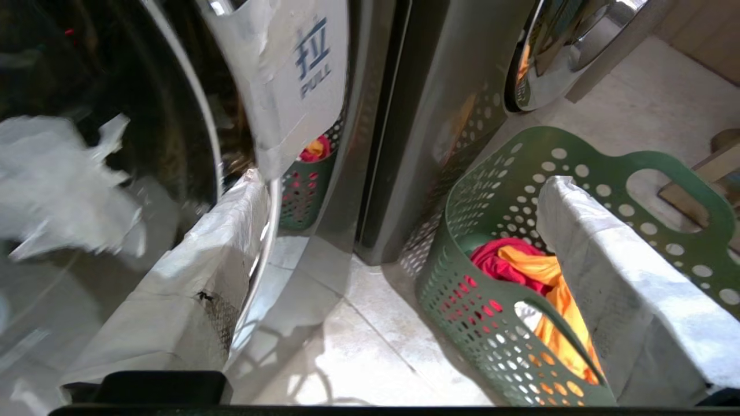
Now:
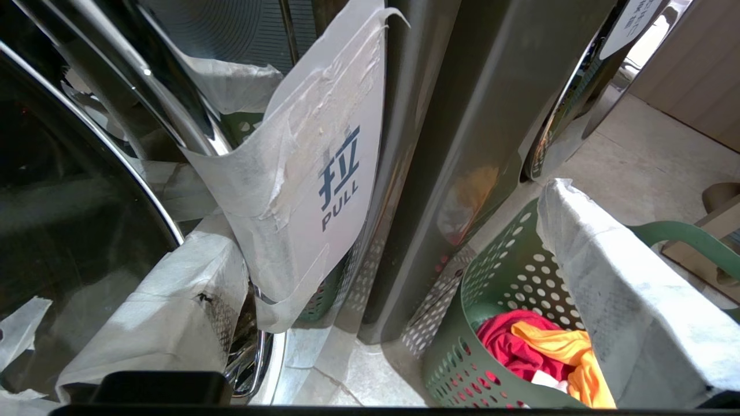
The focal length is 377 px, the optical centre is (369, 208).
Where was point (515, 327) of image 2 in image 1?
[502, 250]
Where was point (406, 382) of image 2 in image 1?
[402, 298]
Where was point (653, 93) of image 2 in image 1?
[678, 33]
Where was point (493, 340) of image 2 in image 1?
[481, 262]
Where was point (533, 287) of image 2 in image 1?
[523, 218]
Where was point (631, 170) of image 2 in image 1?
[641, 114]
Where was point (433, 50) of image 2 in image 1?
out of view
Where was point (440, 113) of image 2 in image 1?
[425, 31]
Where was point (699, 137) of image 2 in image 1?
[719, 81]
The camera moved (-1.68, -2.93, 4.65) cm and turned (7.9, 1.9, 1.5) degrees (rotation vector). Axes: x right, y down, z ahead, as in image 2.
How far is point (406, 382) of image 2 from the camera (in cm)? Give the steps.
In image 1: (402, 298)
Lens distortion: small
Corrected for the turn = (402, 298) rotated by (-7.9, -1.9, -1.5) degrees = (394, 354)
Shift in y = 354 − 382 = -28 px
Pixels from centre = 354 − 208 = 146 px
Depth = (focal length × move down − pixels from centre × move ahead) ÷ shift = (377 × (-2.93) − 146 × 4.65) ÷ (-28) = (-1104.61 − 678.9) ÷ (-28) = -1783.51 ÷ (-28) = 63.7 cm
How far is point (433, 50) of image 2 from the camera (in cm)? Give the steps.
In image 1: out of view, so can't triangulate
Depth by eye ≈ 19.4 cm
